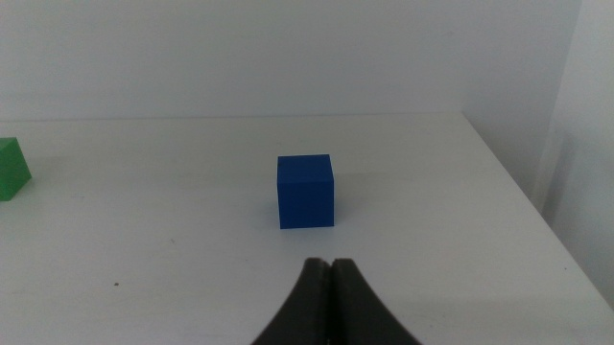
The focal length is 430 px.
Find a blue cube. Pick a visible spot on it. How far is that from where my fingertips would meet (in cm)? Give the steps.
Where the fingertips would meet: at (327, 291), depth ≈ 11.9 cm
Blue cube: at (305, 190), depth ≈ 38.2 cm
Ahead = object depth - fingertip depth = 38.2 - 11.9 = 26.3 cm
Right of the fingertips ≈ -0.3 cm
Down from the fingertips ≈ -1.8 cm
Distance = √(ahead² + right² + down²) = √(26.3² + (-0.3)² + (-1.8)²) = 26.4 cm
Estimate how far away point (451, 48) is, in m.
0.610
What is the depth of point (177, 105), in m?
0.655
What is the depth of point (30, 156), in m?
0.557
